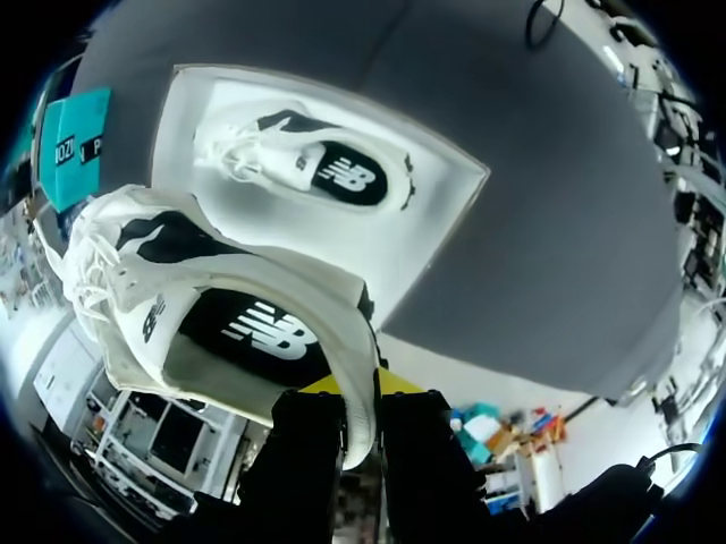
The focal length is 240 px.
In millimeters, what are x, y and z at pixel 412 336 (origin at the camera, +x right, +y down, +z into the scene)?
(90, 108, 431)

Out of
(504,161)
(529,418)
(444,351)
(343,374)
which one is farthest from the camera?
(529,418)

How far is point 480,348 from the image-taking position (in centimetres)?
43.9

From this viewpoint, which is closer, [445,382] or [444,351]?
[444,351]

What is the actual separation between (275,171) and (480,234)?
28.1cm

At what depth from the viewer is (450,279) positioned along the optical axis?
35.9 centimetres

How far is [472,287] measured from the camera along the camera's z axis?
1.191 feet

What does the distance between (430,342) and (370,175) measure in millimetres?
327

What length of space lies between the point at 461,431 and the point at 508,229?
2.637 meters

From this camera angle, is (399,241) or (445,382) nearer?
(399,241)

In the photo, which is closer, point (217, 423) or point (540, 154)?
point (540, 154)

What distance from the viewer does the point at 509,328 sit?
1.331 feet

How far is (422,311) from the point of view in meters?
0.397

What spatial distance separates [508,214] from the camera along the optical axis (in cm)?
29.4

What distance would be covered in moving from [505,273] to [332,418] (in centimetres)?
36.8

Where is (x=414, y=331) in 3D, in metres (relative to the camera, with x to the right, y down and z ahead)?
(0.092, 0.098, 0.424)

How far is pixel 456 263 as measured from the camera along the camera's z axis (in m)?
0.343

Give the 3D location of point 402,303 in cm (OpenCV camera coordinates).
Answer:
(6.3, 4.1, 39.1)

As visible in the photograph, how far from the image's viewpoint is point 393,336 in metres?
0.435

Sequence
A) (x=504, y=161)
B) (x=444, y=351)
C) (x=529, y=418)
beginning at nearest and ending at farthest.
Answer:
(x=504, y=161), (x=444, y=351), (x=529, y=418)

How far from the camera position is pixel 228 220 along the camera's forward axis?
0.320 m

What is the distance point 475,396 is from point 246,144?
2.342 metres

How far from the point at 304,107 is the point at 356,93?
67 mm
